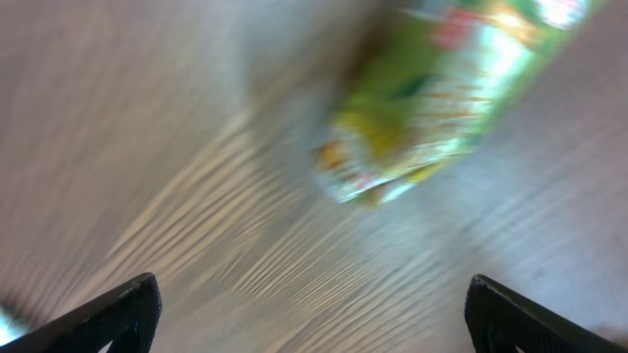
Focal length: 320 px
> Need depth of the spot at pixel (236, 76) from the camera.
17.9 centimeters
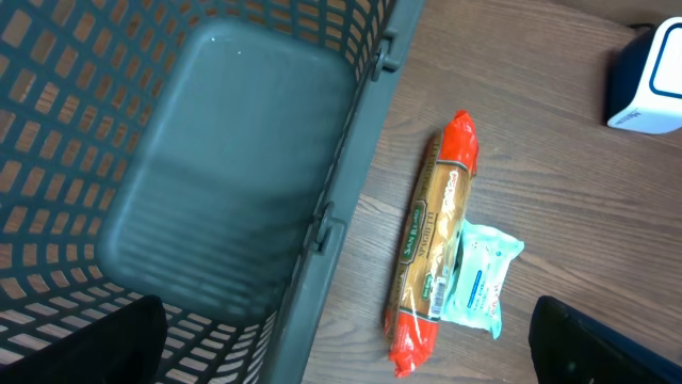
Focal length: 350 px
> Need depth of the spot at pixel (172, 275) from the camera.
41.1 centimeters
